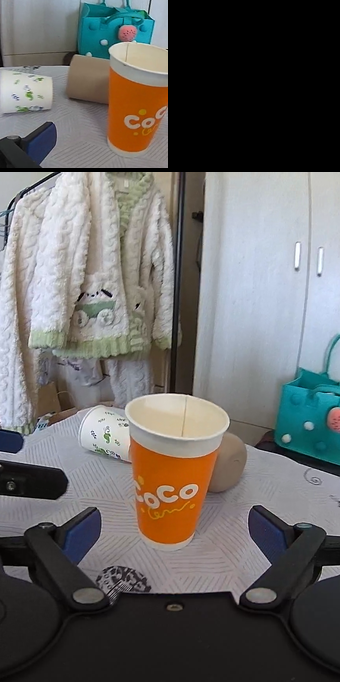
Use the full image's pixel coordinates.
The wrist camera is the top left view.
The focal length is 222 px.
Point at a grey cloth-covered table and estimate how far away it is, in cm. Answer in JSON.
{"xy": [78, 133], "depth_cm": 29.8}
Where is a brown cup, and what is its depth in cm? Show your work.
Location: (88, 81)
Endpoints: (86, 101), (92, 57)
Size in pixels = sqrt((92 - 86)^2 + (101 - 57)^2) = 44 px
Physical size: about 7.1 cm
Distance from the camera = focal length * physical size / size in pixels = 222 * 7.1 / 44 = 35.8 cm
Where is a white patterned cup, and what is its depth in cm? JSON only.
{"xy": [25, 92], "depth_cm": 29.1}
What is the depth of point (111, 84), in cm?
24.5
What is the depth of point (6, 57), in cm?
88.9
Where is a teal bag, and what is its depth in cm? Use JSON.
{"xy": [113, 30], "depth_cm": 80.1}
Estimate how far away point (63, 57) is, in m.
0.982
